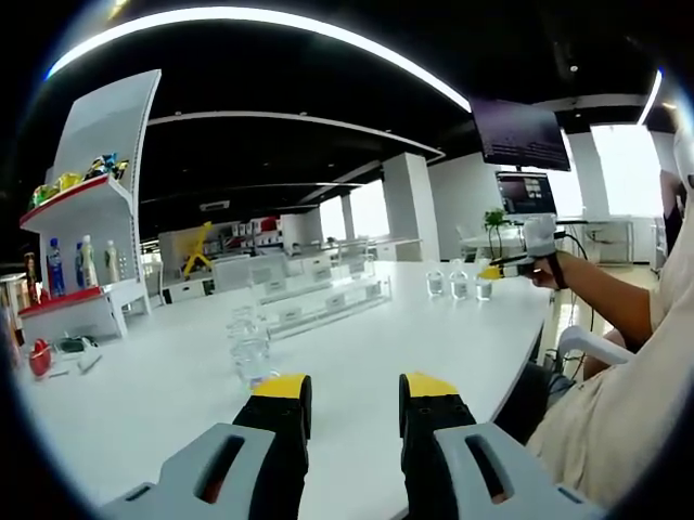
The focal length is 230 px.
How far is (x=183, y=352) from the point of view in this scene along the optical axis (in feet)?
1.180

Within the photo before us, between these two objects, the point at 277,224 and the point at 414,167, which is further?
the point at 277,224

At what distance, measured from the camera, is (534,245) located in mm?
333

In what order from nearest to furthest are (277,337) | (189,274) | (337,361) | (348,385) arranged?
(348,385) < (337,361) < (277,337) < (189,274)

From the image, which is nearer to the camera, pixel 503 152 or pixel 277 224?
pixel 503 152

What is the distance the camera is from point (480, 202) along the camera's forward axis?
14.416 ft

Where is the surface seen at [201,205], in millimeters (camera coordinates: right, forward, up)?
(-3831, 4658, 1474)

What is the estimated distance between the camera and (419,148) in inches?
173.70

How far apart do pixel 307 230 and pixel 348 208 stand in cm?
121.9

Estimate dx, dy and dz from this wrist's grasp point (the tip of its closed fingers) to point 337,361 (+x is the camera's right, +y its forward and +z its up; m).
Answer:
(-0.022, 0.197, -0.096)

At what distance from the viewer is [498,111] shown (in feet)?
2.346

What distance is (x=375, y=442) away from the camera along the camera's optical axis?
6.21 inches

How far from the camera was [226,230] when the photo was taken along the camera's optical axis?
4901mm

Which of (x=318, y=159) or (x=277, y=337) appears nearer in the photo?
(x=277, y=337)

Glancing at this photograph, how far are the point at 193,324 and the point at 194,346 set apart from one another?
0.203m

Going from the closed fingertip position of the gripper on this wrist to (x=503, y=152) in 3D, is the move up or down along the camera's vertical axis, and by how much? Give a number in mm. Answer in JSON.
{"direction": "up", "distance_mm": 539}

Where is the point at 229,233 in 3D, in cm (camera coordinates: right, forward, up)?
(-302.7, 492.9, 74.3)

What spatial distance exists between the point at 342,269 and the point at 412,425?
526mm

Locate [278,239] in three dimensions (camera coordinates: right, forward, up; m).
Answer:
(-1.889, 5.454, 0.600)

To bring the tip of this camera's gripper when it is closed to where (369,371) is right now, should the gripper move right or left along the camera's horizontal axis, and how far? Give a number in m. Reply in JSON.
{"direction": "right", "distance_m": 0.023}

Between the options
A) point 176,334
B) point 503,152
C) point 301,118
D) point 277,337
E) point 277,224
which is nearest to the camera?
point 277,337

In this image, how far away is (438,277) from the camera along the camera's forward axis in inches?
22.46

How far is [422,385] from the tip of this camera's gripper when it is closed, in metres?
0.048

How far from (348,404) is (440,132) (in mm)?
4745

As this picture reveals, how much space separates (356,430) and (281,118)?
3.400m

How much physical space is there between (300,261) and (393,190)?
3.004m

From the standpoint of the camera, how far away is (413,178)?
4.485 meters
